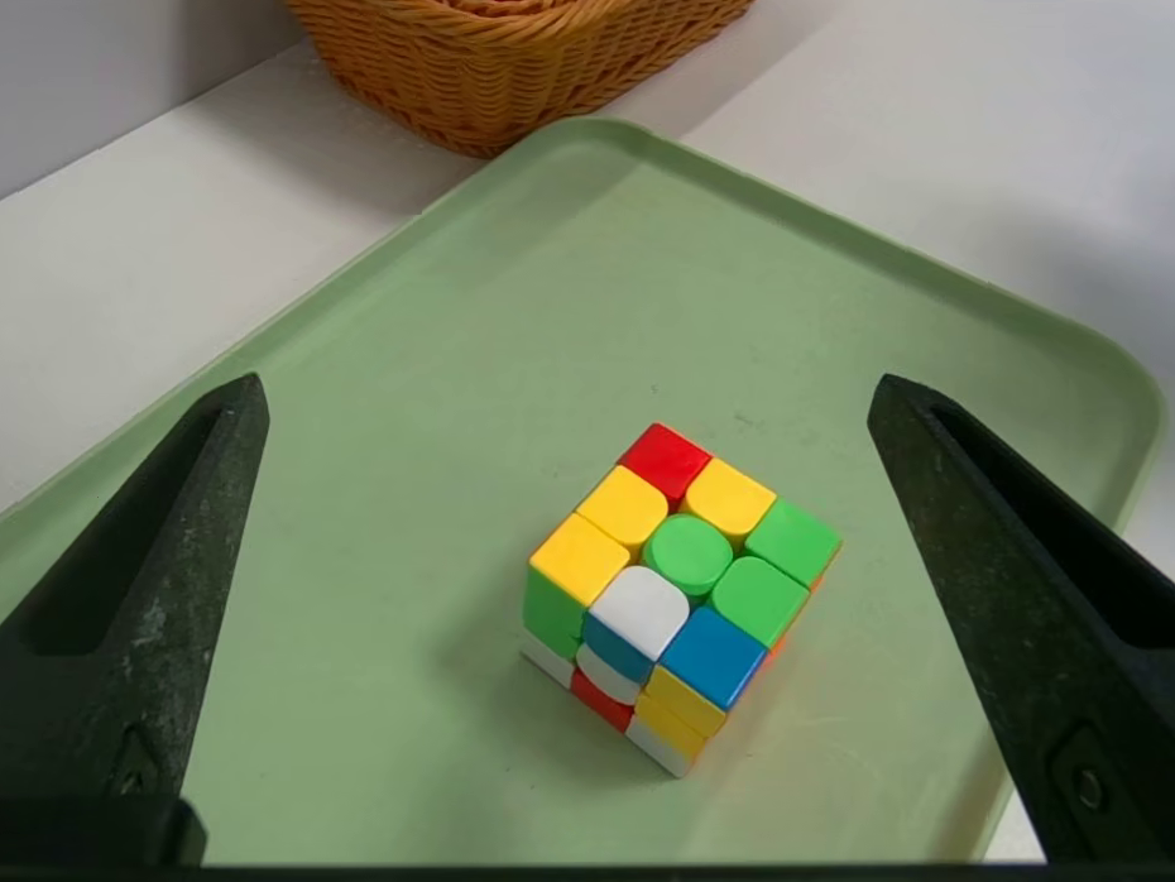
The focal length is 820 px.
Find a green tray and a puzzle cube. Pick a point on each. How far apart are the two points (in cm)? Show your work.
Green tray: at (618, 292), depth ≈ 32.1 cm
Puzzle cube: at (674, 576), depth ≈ 18.7 cm
Gap across the image ≈ 8.7 cm
Depth gap = 32.1 − 18.7 = 13.4 cm
Distance = √(gap across the image² + depth gap²) = √(8.7² + 13.4²) = 16.0 cm
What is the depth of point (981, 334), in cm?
30.5
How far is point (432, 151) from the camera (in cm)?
38.7
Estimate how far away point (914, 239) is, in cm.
34.2
